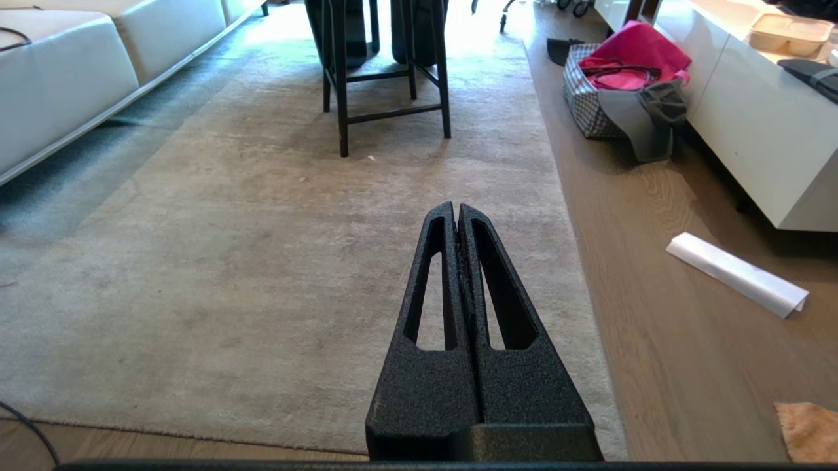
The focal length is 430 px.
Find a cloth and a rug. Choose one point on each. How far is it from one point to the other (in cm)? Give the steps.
Cloth: at (638, 48), depth ~ 164.9 cm
Rug: at (207, 244), depth ~ 115.8 cm
Gap across the image ~ 163.4 cm
Depth gap = 164.9 - 115.8 = 49.1 cm
Straight-line distance = sqrt(gap across the image**2 + depth gap**2) = sqrt(163.4**2 + 49.1**2) = 170.6 cm
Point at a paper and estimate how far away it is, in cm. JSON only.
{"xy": [763, 286], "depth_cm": 100.7}
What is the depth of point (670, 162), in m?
1.483
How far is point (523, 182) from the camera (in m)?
1.385
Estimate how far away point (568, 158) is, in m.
1.498
